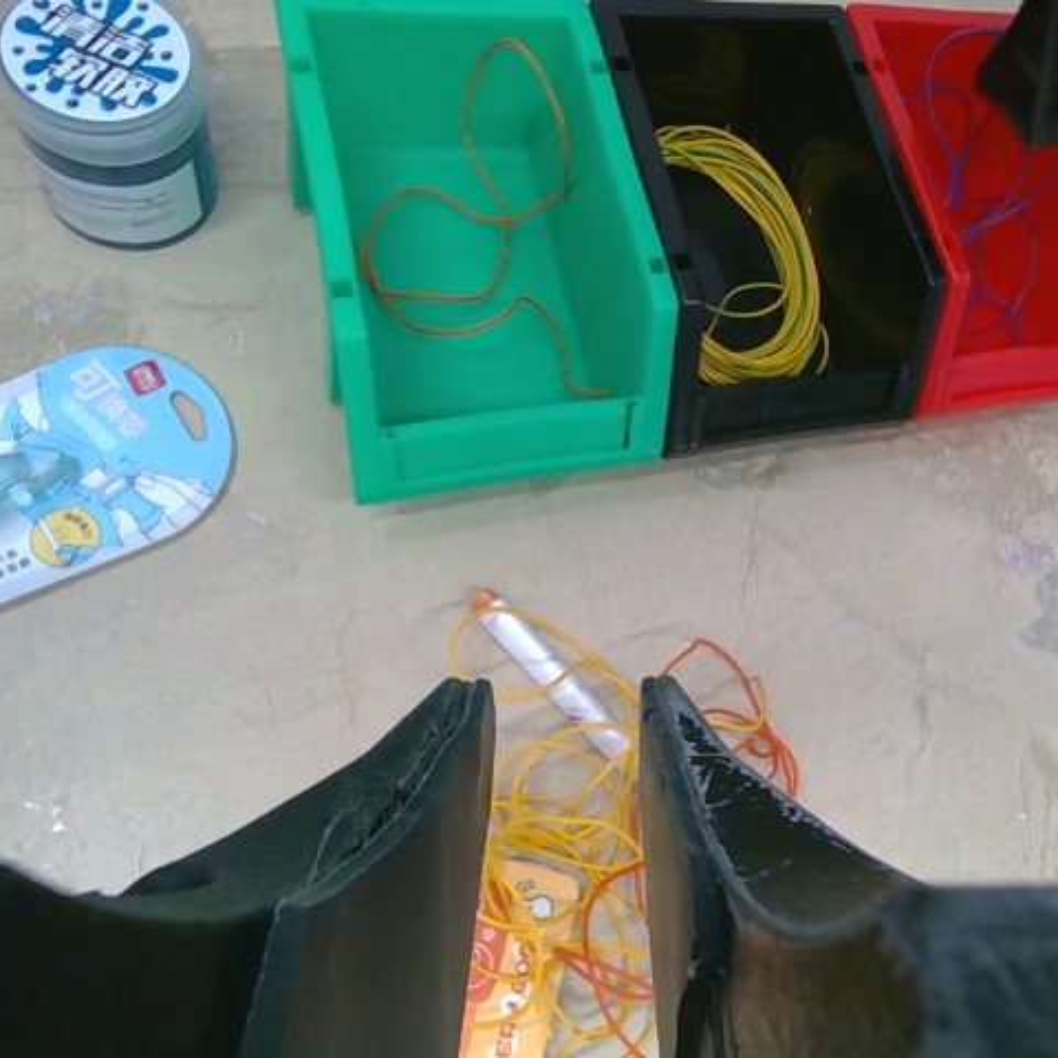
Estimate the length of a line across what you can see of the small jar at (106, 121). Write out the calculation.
Actual size ~ 6.0 cm
Edge pixels: (20, 133), (204, 108)
Size in pixels = sqrt((204 - 20)**2 + (133 - 108)**2) = 186 px
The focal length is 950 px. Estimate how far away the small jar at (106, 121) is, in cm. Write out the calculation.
Depth = focal length * actual size / size in pixels = 950 * 6.0 / 186 = 30.6 cm
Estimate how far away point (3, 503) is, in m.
0.325
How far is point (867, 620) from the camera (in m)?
0.415
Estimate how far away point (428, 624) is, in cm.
36.1
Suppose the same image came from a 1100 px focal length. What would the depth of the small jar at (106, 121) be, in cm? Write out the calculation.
Depth = focal length * actual size / size in pixels = 1100 * 6.0 / 186 = 35.5 cm
